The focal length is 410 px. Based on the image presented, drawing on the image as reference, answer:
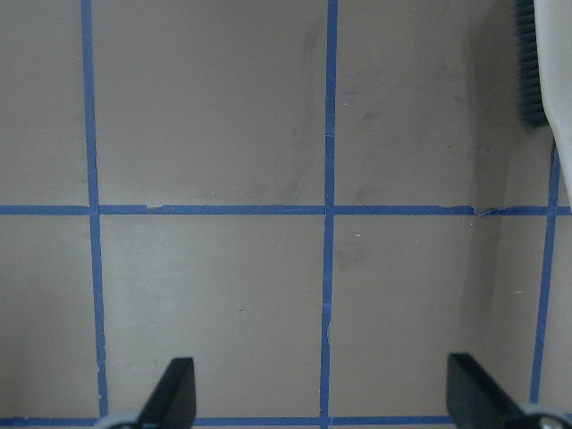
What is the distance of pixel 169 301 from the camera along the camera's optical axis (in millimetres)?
445

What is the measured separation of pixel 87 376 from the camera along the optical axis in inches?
17.87

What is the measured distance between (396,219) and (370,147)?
0.267 ft

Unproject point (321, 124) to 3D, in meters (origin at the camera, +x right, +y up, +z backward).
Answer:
(0.031, 0.089, -0.423)

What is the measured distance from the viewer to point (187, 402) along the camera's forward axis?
0.441 ft

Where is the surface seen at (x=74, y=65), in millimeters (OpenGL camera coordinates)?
(-216, 145, -410)

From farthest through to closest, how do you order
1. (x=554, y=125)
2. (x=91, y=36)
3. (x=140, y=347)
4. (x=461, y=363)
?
(x=140, y=347) → (x=91, y=36) → (x=554, y=125) → (x=461, y=363)

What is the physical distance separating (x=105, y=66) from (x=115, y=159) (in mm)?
92

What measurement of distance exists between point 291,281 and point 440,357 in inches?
7.39

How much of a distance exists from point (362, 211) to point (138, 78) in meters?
0.265

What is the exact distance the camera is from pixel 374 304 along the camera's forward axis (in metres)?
0.450

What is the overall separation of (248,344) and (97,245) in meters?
0.192

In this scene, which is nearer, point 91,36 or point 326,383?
point 91,36

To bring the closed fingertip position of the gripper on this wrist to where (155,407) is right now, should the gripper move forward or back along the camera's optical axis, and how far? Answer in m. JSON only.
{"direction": "back", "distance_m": 0.048}

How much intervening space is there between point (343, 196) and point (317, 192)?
0.028 m

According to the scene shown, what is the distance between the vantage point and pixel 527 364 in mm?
462

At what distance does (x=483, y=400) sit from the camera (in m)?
0.118

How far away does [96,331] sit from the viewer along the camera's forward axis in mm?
447

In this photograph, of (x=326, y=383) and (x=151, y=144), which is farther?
(x=326, y=383)

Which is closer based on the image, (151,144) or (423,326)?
(151,144)

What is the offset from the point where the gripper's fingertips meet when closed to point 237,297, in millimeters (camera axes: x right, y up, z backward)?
(-69, -32, -286)

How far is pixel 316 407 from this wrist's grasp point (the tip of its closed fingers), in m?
0.344

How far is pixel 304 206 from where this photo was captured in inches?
17.10

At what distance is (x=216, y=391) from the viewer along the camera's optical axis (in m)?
0.459

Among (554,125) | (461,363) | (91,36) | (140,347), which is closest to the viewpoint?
(461,363)

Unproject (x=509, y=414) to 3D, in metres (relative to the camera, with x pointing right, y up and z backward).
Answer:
(0.058, -0.054, -0.109)

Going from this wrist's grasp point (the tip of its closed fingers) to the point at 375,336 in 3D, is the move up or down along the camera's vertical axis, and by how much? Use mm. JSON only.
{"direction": "down", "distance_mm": 77}
